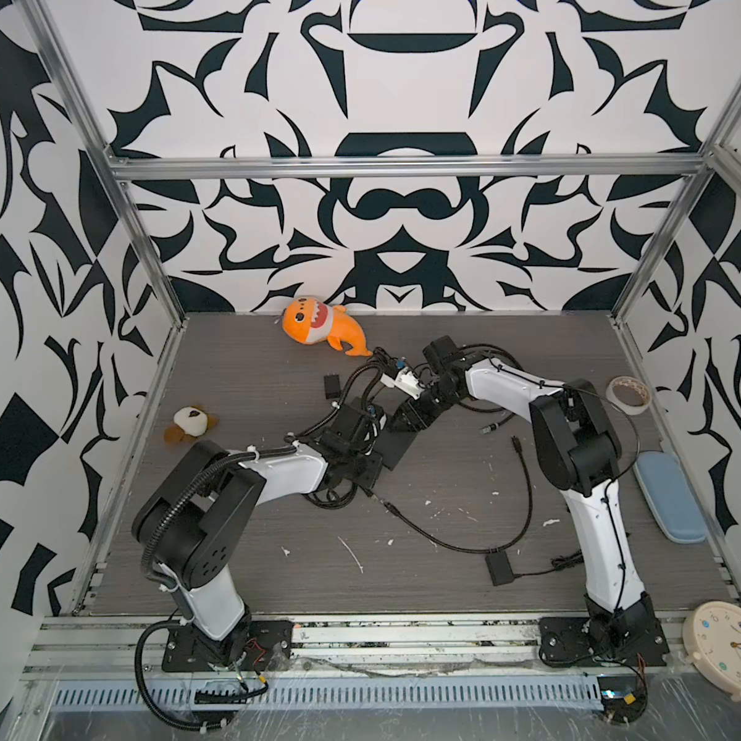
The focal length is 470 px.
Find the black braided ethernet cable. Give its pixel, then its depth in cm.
(397, 514), 89.7 cm
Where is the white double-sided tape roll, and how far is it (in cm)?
(630, 396), 107.8 cm
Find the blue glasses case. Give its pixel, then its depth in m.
(671, 498), 0.899 m
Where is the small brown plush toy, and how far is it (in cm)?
(191, 422), 99.7 cm
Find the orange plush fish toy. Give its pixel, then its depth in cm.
(309, 320), 110.6 cm
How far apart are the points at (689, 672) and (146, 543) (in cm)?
82.6
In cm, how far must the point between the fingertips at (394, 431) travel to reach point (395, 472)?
9.0
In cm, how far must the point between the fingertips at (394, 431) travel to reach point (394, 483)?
11.5
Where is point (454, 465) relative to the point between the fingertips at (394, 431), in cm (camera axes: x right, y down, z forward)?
12.3, 6.5, -3.6
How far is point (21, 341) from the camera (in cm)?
74.3
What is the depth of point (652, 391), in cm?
116.3
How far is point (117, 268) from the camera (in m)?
1.048
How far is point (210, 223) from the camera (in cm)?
108.2
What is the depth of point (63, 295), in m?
0.845
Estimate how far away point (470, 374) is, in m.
0.781
